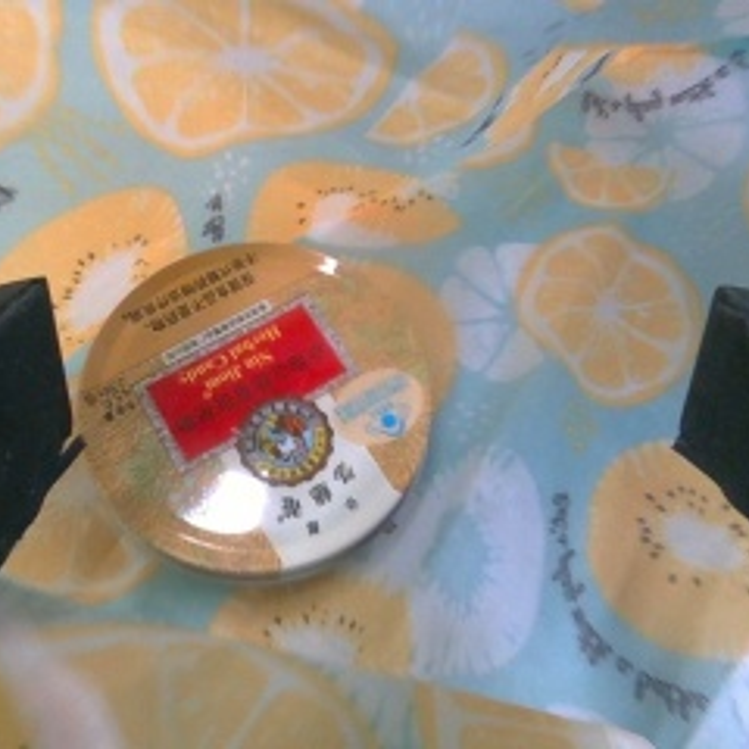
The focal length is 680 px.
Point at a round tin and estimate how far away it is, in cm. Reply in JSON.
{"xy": [269, 413], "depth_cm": 13.1}
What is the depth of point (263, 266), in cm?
14.5
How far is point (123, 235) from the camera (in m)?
0.173
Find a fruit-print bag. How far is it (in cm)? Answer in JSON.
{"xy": [607, 204], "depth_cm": 17.5}
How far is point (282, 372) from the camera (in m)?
0.134
